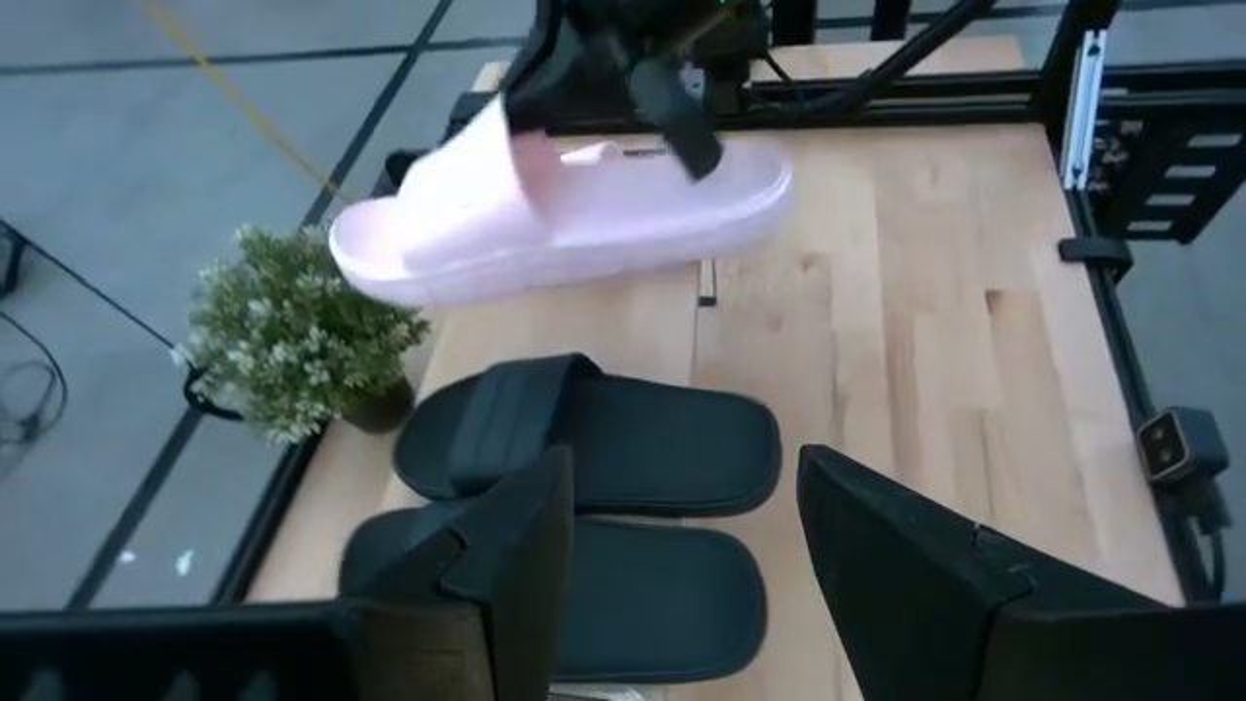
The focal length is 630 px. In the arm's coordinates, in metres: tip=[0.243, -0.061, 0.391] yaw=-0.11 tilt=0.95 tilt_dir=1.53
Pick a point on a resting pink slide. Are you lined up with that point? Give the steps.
Resting pink slide: at (513, 217)
Where the gripper would land if lowered vertically: (697, 670)
Gap right in the image ≈ -0.076 m
Gap up in the image ≈ 0.180 m
Image right, in the arm's axes = (cos(yaw), sin(yaw)) = (cos(-0.11), sin(-0.11)) = (0.994, -0.110)
Image up, in the arm's axes = (-sin(yaw), cos(yaw)) = (0.110, 0.994)
Move = gap right × image right + gap up × image up = -0.076 × (0.994, -0.110) + 0.180 × (0.110, 0.994) = (-0.056, 0.187) m
Goal = tip + move = (0.243, -0.061) + (-0.056, 0.187) = (0.187, 0.126) m
Distance to move = √((-0.056)² + 0.187²) = 0.195 m
Lined up (within 0.02 m)? 0.195 ≥ 0.02, so no
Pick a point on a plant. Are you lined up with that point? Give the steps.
Plant: at (296, 343)
Where the gripper would land if lowered vertically: (697, 670)
Gap right in the image ≈ -0.279 m
Gap up in the image ≈ 0.221 m
Image right, in the arm's axes = (cos(yaw), sin(yaw)) = (cos(-0.11), sin(-0.11)) = (0.994, -0.110)
Image up, in the arm's axes = (-sin(yaw), cos(yaw)) = (0.110, 0.994)
Move = gap right × image right + gap up × image up = -0.279 × (0.994, -0.110) + 0.221 × (0.110, 0.994) = (-0.253, 0.250) m
Goal = tip + move = (0.243, -0.061) + (-0.253, 0.250) = (-0.010, 0.189) m
Distance to move = √((-0.253)² + 0.250²) = 0.356 m
Lined up (within 0.02 m)? 0.356 ≥ 0.02, so no
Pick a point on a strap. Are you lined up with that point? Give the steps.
Strap: at (499, 441)
Where the gripper would land if lowered vertically: (697, 670)
Gap right in the image ≈ -0.105 m
Gap up in the image ≈ 0.116 m
Image right, in the arm's axes = (cos(yaw), sin(yaw)) = (cos(-0.11), sin(-0.11)) = (0.994, -0.110)
Image up, in the arm's axes = (-sin(yaw), cos(yaw)) = (0.110, 0.994)
Move = gap right × image right + gap up × image up = -0.105 × (0.994, -0.110) + 0.116 × (0.110, 0.994) = (-0.092, 0.127) m
Goal = tip + move = (0.243, -0.061) + (-0.092, 0.127) = (0.151, 0.066) m
Distance to move = √((-0.092)² + 0.127²) = 0.157 m
Lined up (within 0.02 m)? 0.157 ≥ 0.02, so no
